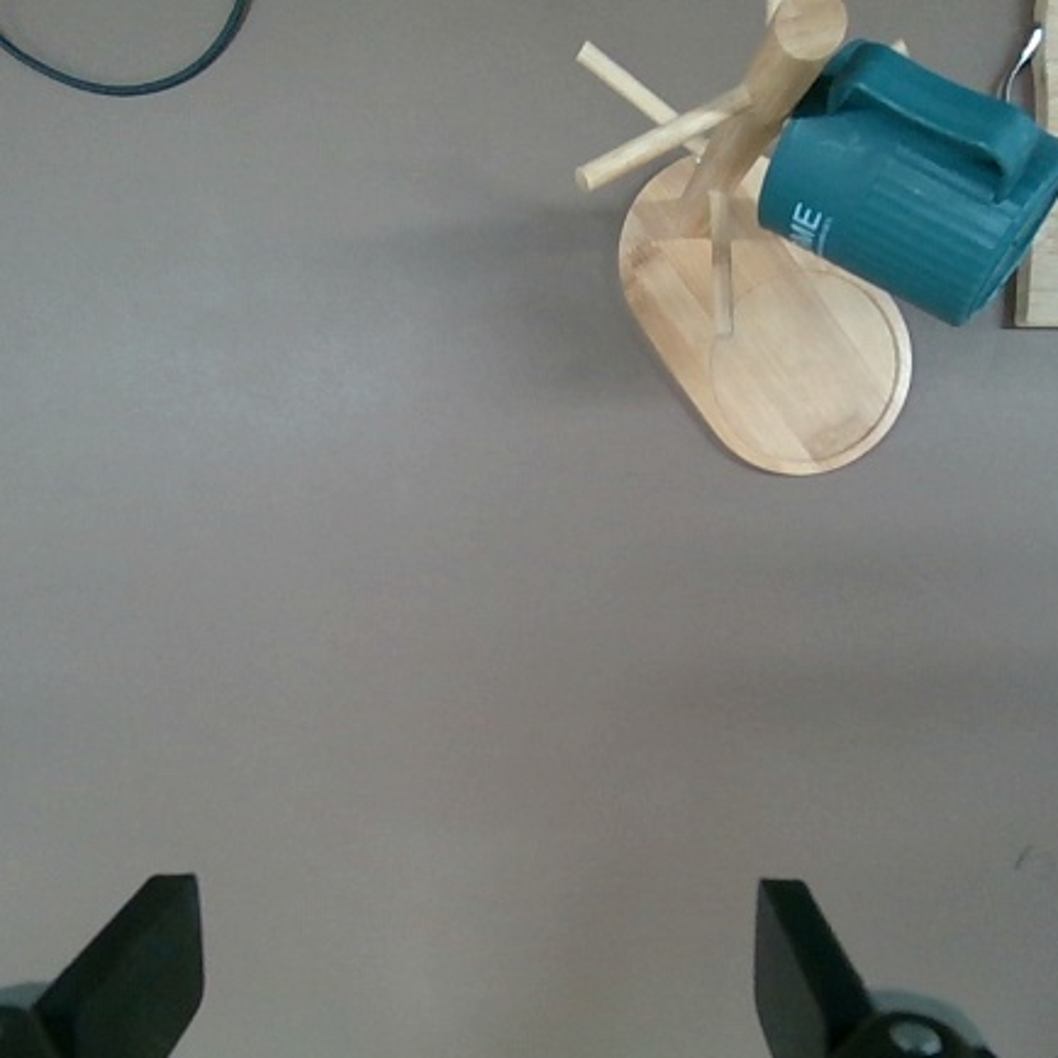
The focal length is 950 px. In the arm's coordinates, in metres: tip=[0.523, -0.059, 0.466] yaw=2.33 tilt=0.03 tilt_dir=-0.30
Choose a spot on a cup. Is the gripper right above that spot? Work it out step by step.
Cup: pixel (915, 179)
Where the gripper would land: (541, 598)
Error right in the image ≈ 0.148 m
Error up in the image ≈ 0.188 m
Image right, in the arm's axes = (cos(yaw), sin(yaw)) = (cos(2.33), sin(2.33)) = (-0.688, 0.725)
Image up, in the arm's axes = (-sin(yaw), cos(yaw)) = (-0.725, -0.688)
Move = error right × image right + error up × image up = 0.148 × (-0.688, 0.725) + 0.188 × (-0.725, -0.688) = (-0.238, -0.022) m
Target = tip + move = (0.523, -0.059) + (-0.238, -0.022) = (0.285, -0.081) m
Distance to move = √((-0.238)² + (-0.022)²) = 0.239 m
Lined up (within 0.02 m)? 0.239 ≥ 0.02, so no
